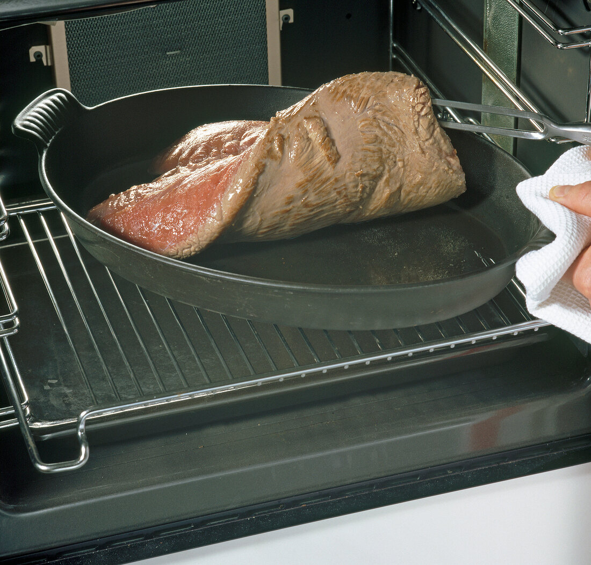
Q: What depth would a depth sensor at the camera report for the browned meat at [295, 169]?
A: about 720 mm
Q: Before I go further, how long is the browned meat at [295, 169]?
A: about 251 mm
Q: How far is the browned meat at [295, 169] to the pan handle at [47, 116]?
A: about 205 mm
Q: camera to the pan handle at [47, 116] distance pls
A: about 792 mm
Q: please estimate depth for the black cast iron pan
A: about 749 mm
